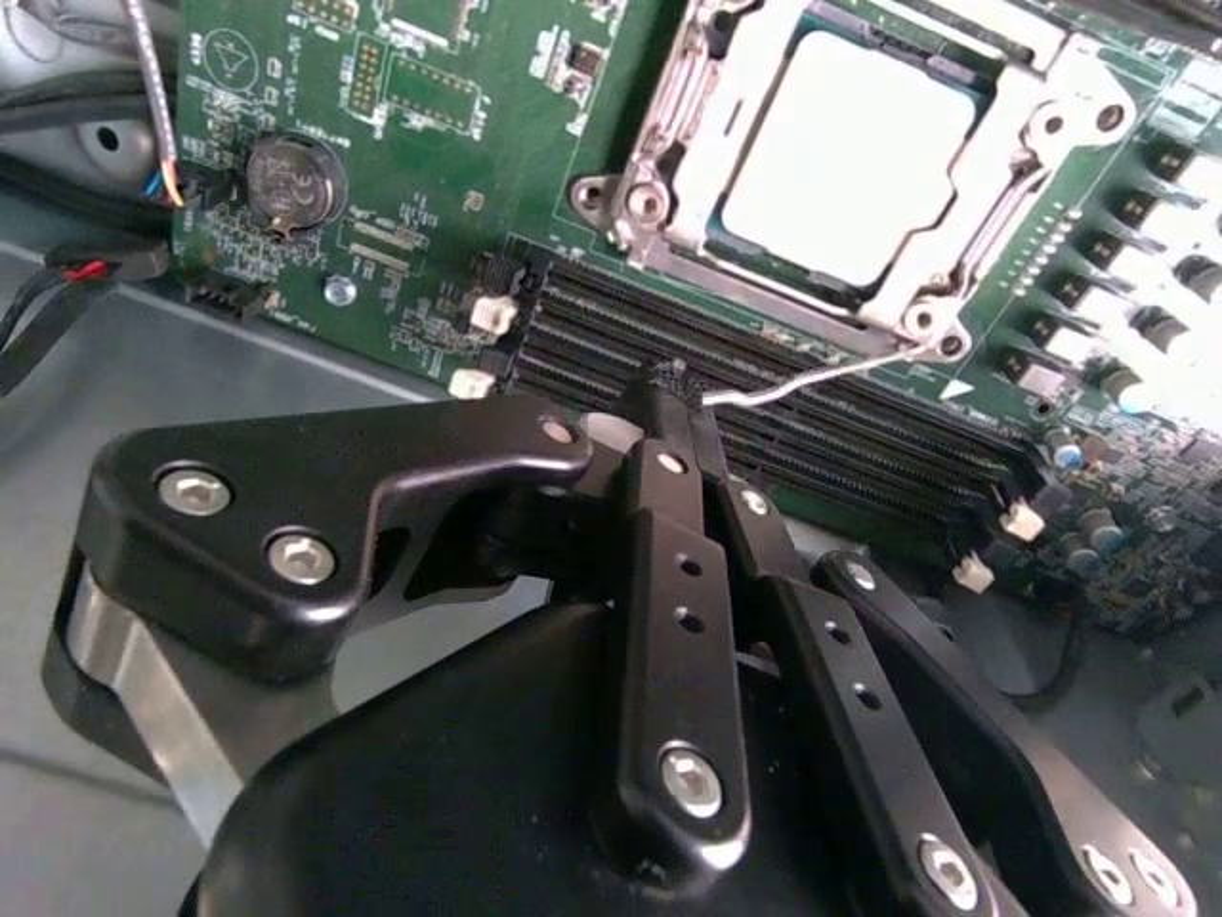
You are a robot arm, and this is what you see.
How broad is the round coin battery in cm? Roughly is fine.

2 centimeters

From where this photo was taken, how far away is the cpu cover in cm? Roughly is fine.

The cpu cover sits about 16 centimeters away.

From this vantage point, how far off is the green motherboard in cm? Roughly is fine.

Maybe 17 centimeters.

